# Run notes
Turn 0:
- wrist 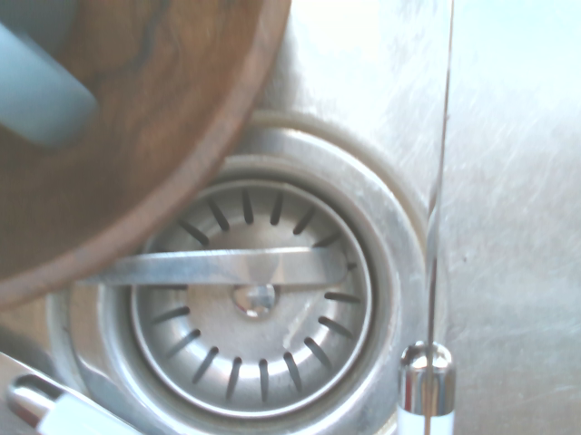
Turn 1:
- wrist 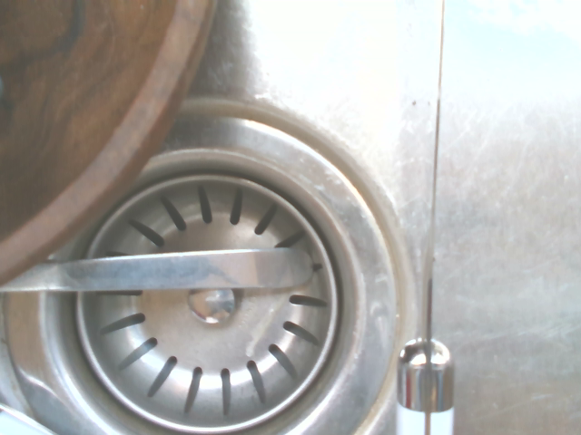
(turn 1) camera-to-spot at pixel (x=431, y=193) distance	0.15 m
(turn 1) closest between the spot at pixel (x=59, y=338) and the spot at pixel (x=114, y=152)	the spot at pixel (x=114, y=152)
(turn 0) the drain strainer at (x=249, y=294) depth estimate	0.18 m
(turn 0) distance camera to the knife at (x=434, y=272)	0.17 m
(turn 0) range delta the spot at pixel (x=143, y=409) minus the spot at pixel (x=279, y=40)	0.05 m
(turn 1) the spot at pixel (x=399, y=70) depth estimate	0.15 m
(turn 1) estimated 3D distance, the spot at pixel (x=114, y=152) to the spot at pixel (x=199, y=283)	0.07 m
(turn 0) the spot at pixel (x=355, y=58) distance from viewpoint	0.16 m
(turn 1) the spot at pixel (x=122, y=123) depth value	0.10 m
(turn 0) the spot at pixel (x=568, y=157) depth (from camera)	0.16 m
